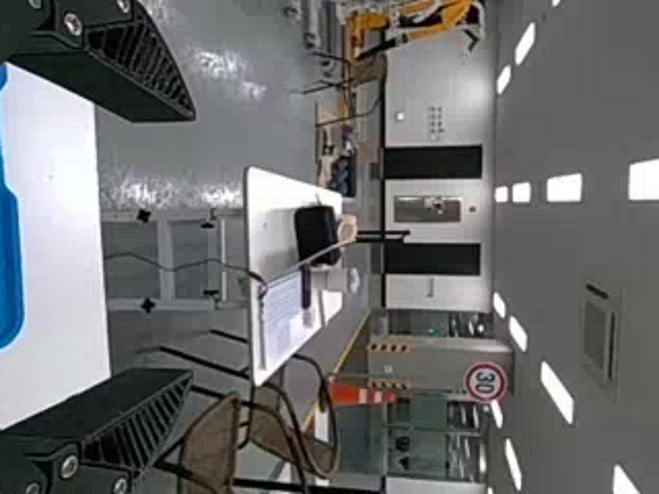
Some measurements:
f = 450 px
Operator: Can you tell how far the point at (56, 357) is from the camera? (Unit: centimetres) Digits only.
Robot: 50.5
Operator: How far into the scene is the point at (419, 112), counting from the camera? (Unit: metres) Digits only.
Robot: 9.445
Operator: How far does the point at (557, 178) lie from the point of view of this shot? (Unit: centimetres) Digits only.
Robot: 525.7
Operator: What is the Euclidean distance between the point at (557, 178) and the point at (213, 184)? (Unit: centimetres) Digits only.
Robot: 440.6
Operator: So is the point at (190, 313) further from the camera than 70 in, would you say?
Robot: Yes.
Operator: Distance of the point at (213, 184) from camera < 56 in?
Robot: No.
